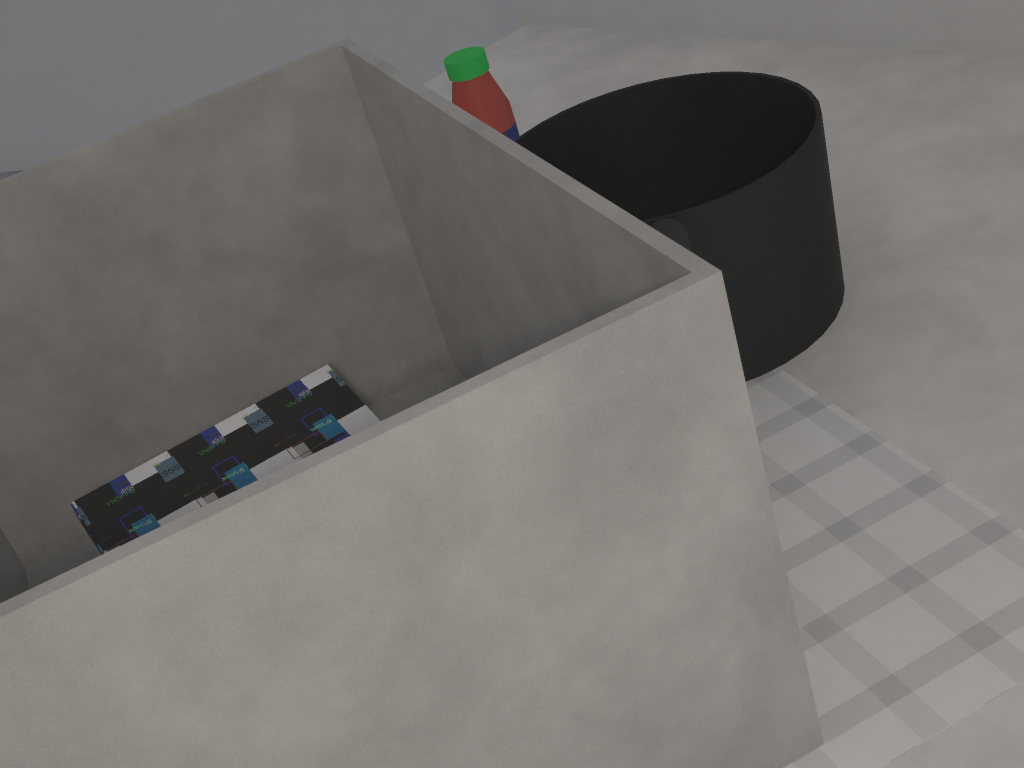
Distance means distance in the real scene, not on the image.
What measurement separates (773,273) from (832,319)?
7.2 centimetres

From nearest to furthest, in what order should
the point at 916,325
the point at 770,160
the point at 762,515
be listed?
the point at 762,515
the point at 916,325
the point at 770,160

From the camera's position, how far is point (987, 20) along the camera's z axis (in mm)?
1021

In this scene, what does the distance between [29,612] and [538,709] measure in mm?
177

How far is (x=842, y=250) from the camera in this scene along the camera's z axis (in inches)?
33.48

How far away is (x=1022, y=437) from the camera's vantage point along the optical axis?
655 millimetres

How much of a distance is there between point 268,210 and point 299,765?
40.8cm

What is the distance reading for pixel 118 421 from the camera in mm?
781

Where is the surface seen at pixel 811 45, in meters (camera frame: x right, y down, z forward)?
(0.258, -0.291, 1.151)

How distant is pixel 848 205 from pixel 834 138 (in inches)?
4.34

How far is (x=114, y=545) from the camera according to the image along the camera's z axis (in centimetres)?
66.4

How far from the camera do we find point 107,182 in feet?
2.374

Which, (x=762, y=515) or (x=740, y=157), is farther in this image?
(x=740, y=157)

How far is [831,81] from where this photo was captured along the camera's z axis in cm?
107.6

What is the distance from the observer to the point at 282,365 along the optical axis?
0.809 meters

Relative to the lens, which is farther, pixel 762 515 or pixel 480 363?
pixel 480 363

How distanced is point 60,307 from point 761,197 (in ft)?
1.271

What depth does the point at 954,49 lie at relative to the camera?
105.6 centimetres

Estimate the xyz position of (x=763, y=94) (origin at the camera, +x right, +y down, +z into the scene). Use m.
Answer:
(0.155, -0.179, 0.827)

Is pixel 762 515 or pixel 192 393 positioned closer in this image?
pixel 762 515

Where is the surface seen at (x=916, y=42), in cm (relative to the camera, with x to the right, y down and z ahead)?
(32.6, -27.5, 107.8)

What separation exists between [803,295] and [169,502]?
14.28 inches

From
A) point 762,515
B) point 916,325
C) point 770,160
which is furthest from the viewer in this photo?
point 770,160
